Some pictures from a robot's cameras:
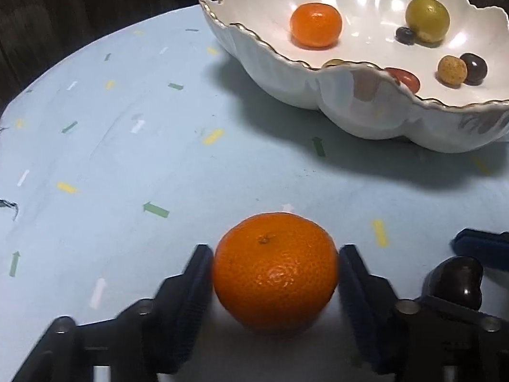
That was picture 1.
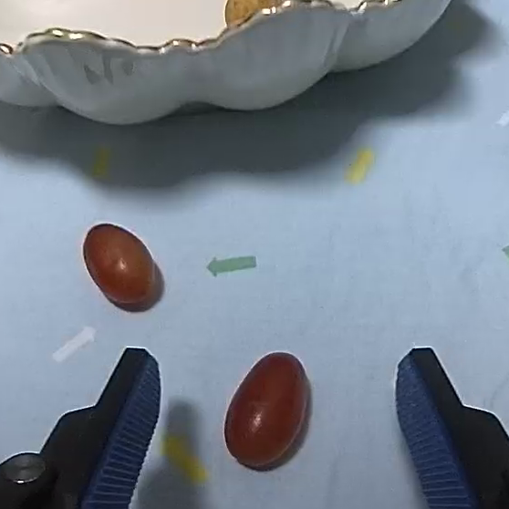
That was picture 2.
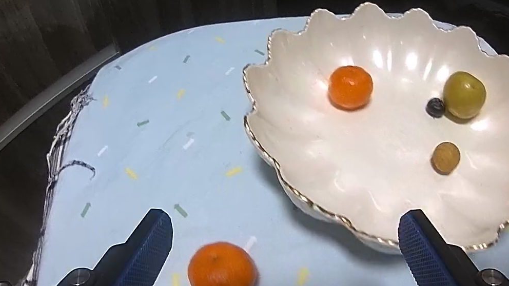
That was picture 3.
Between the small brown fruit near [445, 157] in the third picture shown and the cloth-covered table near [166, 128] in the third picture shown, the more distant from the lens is the cloth-covered table.
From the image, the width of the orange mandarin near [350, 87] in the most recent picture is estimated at 44 mm.
